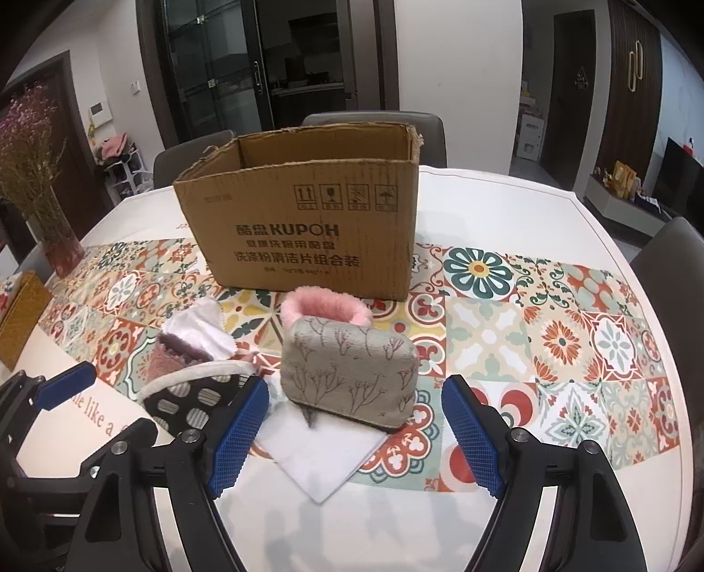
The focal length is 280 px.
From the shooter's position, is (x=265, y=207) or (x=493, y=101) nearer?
(x=265, y=207)

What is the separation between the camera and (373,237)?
230 millimetres

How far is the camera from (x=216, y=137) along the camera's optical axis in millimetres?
654

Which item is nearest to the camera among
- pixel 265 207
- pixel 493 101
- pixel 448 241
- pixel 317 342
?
pixel 317 342

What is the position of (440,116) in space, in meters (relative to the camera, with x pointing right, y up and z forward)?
(0.421, 0.830, 1.112)

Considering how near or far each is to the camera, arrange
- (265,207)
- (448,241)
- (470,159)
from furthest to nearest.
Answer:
(470,159) → (448,241) → (265,207)

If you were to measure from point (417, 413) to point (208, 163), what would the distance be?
0.34 m

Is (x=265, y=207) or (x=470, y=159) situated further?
(x=470, y=159)

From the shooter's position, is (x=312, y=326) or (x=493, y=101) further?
(x=493, y=101)

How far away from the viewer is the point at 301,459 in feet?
0.58

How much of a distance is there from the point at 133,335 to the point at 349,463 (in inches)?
12.61

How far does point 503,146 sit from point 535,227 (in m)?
1.07

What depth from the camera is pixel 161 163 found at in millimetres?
697

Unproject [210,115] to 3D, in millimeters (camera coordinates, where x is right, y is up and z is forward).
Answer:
(-919, 1129, 1381)

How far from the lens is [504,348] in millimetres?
234

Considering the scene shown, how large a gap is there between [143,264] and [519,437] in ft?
1.81

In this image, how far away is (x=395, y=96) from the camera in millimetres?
1094

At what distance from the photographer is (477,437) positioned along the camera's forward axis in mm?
76

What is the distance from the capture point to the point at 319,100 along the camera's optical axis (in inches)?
108.80

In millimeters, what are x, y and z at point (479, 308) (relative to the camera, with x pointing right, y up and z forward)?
(136, -23, 271)

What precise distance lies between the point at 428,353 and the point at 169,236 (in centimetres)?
50.7

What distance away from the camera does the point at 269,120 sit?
1355 millimetres

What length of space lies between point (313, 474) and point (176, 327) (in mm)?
230
